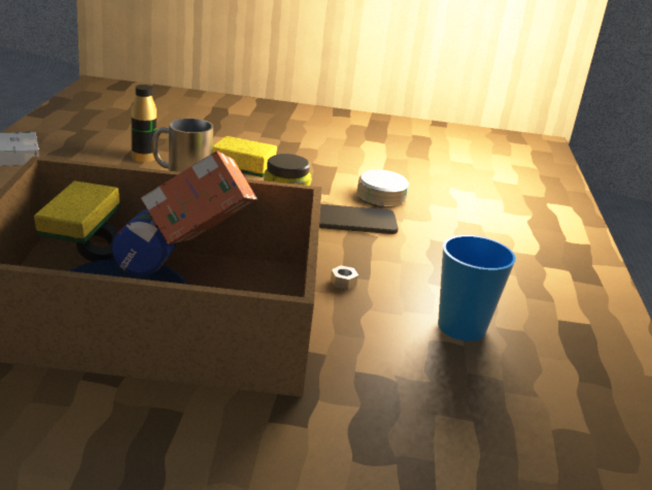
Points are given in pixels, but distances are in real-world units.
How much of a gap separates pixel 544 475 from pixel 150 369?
0.420 m

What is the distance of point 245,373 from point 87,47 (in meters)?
1.193

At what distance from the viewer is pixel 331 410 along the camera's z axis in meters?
0.841

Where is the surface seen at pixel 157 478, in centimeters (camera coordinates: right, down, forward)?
(-15.8, 21.8, 72.4)

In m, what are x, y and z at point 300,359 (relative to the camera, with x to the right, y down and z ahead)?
(-0.028, 0.121, 0.832)

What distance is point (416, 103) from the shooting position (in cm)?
174.9

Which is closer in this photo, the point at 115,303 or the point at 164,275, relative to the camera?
the point at 115,303

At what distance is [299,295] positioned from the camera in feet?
3.395

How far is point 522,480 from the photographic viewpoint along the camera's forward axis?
0.783 meters

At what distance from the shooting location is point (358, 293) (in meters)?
1.063

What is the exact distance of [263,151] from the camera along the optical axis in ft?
4.539

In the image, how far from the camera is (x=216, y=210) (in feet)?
2.928

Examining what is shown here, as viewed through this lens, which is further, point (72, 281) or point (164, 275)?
point (164, 275)

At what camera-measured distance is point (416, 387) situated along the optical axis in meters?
0.895

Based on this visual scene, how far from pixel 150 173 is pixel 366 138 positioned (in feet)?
2.151

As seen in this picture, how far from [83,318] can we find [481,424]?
43.9 cm

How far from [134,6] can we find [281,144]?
510 mm

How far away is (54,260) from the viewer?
3.420 ft

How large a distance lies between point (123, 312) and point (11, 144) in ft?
2.133

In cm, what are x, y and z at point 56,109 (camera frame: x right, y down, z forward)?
(-55.3, -27.7, 157.3)
